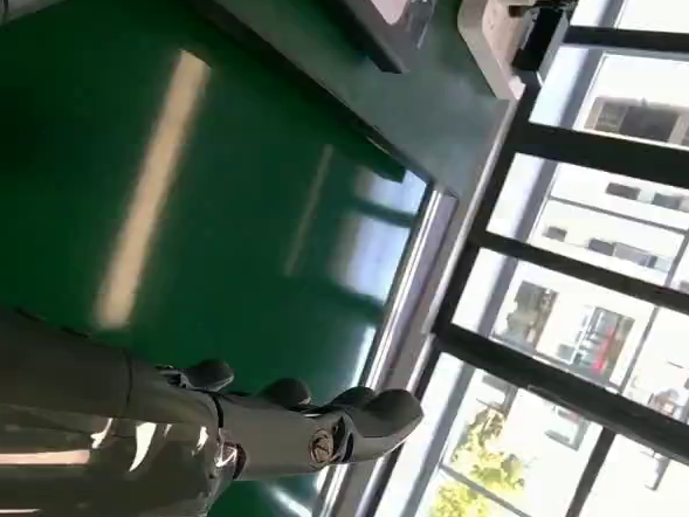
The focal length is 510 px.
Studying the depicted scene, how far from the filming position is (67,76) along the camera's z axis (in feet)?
0.928

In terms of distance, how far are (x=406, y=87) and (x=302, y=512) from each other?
2.124ft

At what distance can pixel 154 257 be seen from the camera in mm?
384

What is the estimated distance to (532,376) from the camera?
2.527 metres

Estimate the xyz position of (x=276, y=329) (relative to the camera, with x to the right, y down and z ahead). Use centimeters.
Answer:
(-7.7, 7.9, 56.1)

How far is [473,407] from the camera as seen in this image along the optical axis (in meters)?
2.666

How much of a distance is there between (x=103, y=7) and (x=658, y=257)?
2673 millimetres

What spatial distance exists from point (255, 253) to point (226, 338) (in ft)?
0.295

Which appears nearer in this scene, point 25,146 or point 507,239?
point 25,146

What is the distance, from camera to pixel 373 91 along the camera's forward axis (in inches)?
19.14

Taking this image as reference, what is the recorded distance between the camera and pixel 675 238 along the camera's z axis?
2431mm

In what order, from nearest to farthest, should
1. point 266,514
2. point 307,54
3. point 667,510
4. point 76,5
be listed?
1. point 76,5
2. point 307,54
3. point 266,514
4. point 667,510

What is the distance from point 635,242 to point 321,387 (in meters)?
2.260

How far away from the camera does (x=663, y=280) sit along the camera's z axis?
7.990 feet

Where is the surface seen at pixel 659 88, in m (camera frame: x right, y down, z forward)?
(1.448, -0.790, 2.500)

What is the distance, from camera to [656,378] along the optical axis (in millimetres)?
2395

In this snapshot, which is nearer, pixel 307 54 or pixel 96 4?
pixel 96 4

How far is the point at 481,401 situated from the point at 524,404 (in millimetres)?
203

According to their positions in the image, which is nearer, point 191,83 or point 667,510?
point 191,83

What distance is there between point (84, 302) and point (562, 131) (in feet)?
8.573

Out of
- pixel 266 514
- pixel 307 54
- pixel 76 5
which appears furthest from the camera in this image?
pixel 266 514

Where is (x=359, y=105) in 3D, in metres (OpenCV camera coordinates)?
(0.013, -0.142, 0.475)

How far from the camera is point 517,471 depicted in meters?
2.556
